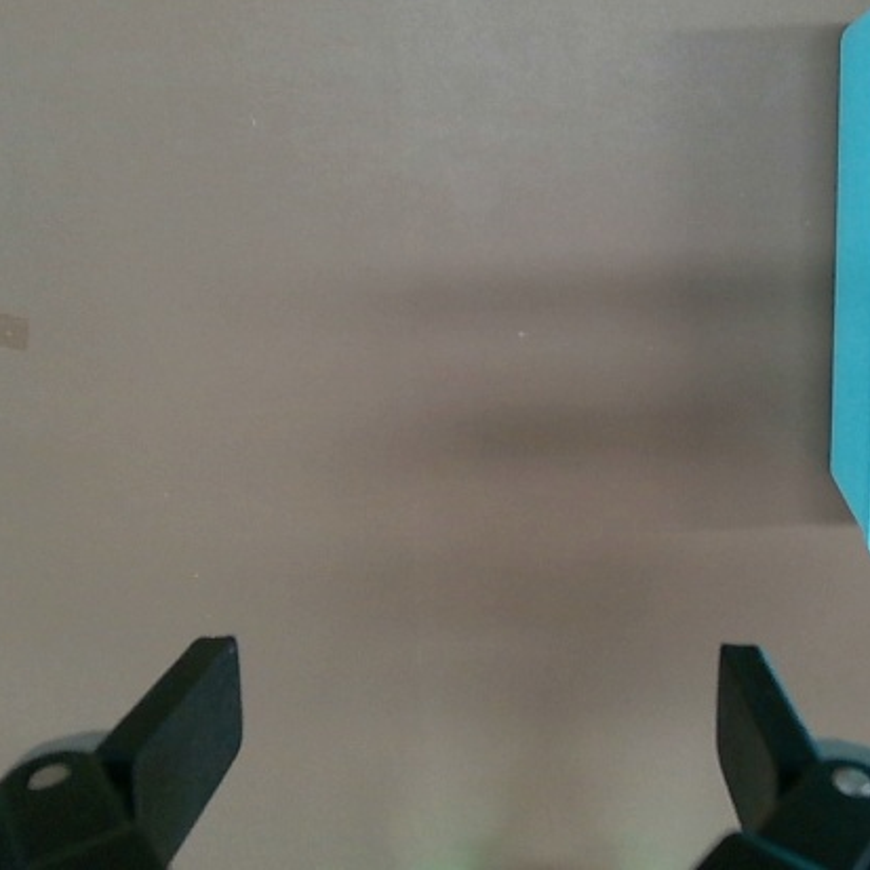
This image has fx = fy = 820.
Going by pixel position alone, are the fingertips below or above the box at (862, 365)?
The fingertips appear below the box at (862, 365) in the frame.

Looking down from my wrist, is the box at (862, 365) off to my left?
No

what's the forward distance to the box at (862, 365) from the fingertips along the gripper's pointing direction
0.315 m or so.

